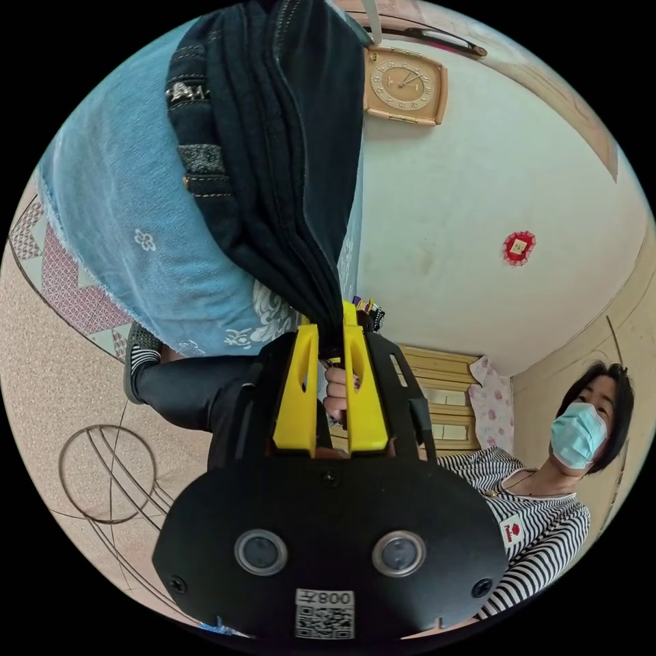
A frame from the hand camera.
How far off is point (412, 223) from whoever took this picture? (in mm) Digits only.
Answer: 1239
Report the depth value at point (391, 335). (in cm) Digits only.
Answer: 252.6
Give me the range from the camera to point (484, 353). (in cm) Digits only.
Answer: 236.6
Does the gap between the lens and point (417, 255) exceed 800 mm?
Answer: Yep
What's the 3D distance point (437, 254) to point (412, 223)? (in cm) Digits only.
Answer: 37.3
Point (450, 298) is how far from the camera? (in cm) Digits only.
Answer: 176.5
